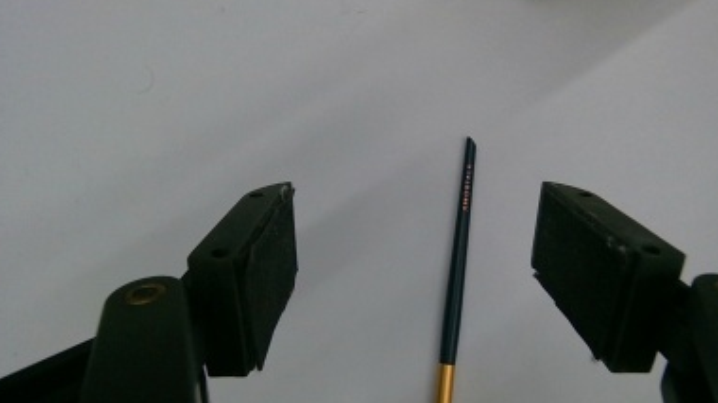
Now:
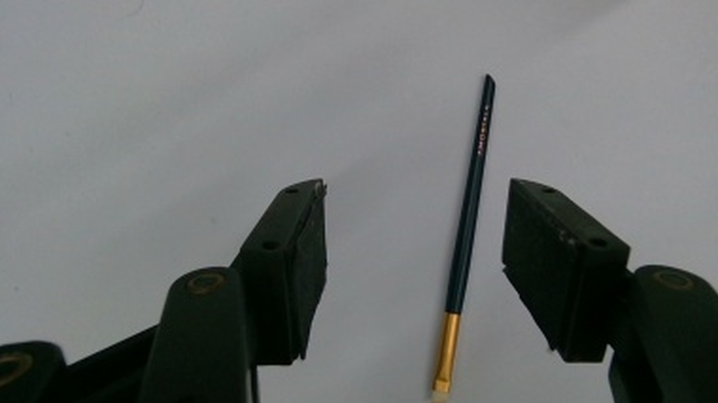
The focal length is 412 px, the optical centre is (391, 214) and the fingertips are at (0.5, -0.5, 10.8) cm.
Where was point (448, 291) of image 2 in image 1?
[442, 342]
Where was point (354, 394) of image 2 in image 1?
out of view
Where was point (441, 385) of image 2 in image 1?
out of view
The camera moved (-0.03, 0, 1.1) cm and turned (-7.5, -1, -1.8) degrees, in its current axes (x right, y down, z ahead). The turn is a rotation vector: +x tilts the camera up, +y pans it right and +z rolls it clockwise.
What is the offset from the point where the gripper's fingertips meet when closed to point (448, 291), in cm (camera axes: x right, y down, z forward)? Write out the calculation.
Match in image 1: (442, 342)
Lens distortion: small
Corrected for the turn = (442, 342) rotated by (7.5, 1, 1.8) degrees = (445, 287)
Parallax in y = 287 - 291 = -4 px, too small to triangulate
Depth ≈ 18.6 cm
Right of the camera = (x - centre x) × depth / focal length = (448 - 391) × 18.6 / 412 = 2.6 cm
Down from the camera = (y - centre y) × depth / focal length = (291 - 214) × 18.6 / 412 = 3.5 cm
From the fingertips = (right, down, depth) - fingertips = (2.6, 3.5, 18.6) - (0.5, -0.5, 10.8) = (2.1, 4.0, 7.8) cm
Would the fingertips close on that exact spot? no
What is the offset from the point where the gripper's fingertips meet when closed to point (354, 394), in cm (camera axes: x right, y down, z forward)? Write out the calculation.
Match in image 1: out of view, so can't triangulate
Depth ≈ 18.5 cm
Right of the camera = (x - centre x) × depth / focal length = (354 - 391) × 18.5 / 412 = -1.7 cm
Down from the camera = (y - centre y) × depth / focal length = (394 - 214) × 18.5 / 412 = 8.1 cm
From the fingertips = (right, down, depth) - fingertips = (-1.7, 8.1, 18.5) - (0.5, -0.5, 10.8) = (-2.2, 8.6, 7.7) cm
Would the fingertips close on that exact spot? no
